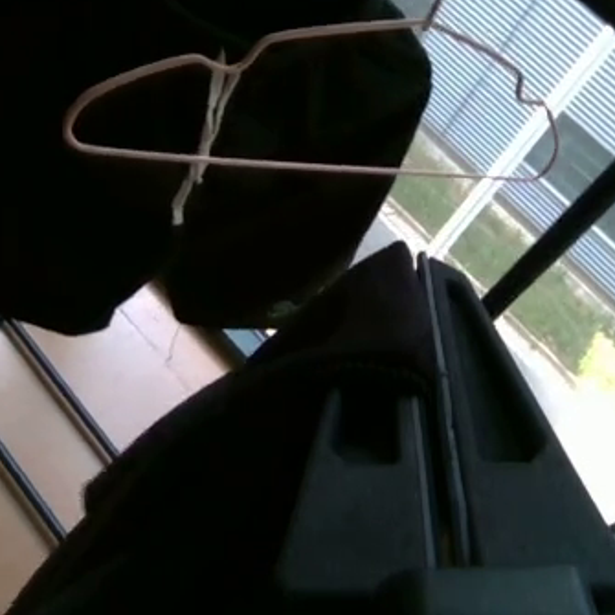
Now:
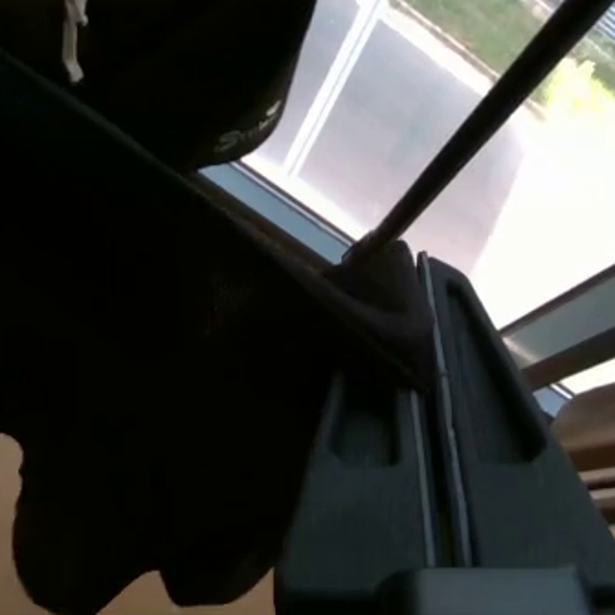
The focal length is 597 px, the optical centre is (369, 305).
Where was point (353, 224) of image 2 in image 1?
hidden
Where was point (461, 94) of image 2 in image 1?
hidden
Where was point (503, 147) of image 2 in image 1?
hidden
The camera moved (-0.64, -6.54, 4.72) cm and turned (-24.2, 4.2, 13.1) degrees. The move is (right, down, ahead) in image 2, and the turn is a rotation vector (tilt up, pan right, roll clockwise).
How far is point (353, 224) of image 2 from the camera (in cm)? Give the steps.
Match in image 1: hidden, so can't triangulate
Depth ≈ 131.6 cm
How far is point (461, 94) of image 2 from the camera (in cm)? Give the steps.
Match in image 1: hidden, so can't triangulate
Depth ≈ 95.5 cm
